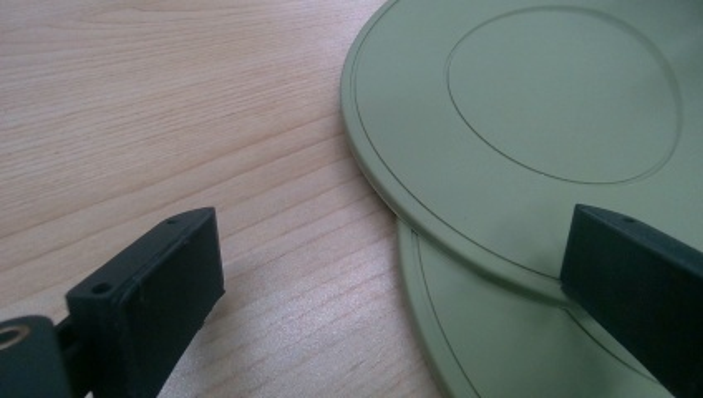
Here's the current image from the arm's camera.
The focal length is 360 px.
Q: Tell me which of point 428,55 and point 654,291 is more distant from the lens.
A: Point 428,55
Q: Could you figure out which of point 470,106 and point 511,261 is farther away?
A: Point 470,106
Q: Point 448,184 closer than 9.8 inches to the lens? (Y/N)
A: Y
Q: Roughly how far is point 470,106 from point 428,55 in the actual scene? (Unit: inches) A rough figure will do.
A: 1 inch
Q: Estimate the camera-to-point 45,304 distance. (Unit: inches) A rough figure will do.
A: 4 inches
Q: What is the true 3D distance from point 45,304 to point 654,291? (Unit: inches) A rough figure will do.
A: 6 inches
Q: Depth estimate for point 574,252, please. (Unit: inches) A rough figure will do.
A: 3 inches
